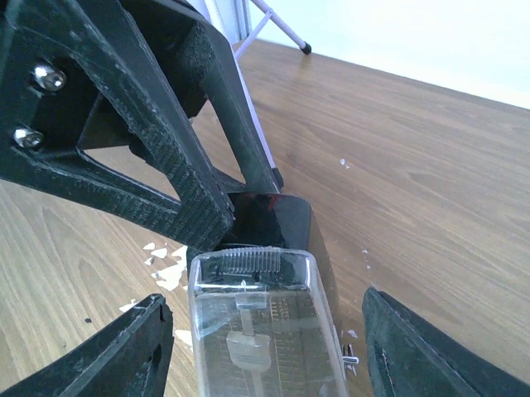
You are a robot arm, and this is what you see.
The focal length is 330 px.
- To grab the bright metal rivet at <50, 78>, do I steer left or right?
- Left.
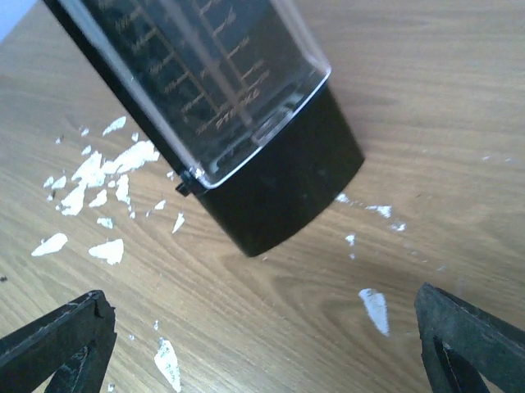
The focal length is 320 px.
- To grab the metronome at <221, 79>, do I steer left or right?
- Left.
